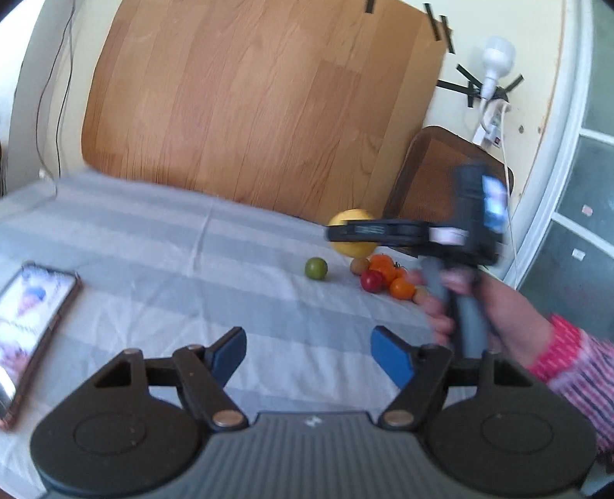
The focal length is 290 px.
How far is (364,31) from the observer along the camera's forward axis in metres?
0.46

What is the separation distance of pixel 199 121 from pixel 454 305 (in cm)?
54.2

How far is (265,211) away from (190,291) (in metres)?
0.34

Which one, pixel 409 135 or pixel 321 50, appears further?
pixel 409 135

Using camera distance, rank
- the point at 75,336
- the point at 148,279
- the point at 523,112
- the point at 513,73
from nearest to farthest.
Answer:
the point at 75,336
the point at 148,279
the point at 513,73
the point at 523,112

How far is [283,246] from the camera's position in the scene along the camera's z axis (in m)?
0.43

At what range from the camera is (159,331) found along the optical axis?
20.5 centimetres

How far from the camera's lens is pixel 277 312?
280mm

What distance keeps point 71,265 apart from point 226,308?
0.18 metres

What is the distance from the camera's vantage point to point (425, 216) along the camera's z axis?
2.155 ft

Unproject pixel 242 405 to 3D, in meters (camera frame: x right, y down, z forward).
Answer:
(-0.045, 0.105, 0.172)

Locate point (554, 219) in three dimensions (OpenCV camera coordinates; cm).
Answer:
(67.0, -9.3, 56.6)

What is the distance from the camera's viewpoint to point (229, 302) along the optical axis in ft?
0.89

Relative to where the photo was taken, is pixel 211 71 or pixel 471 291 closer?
pixel 471 291

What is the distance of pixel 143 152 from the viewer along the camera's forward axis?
50.9 centimetres

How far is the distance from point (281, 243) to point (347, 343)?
213 mm

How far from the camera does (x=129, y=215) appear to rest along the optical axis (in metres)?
0.36

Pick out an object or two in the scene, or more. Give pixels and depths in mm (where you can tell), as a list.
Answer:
- red tomato (371, 280): 363 mm
- phone (27, 320)
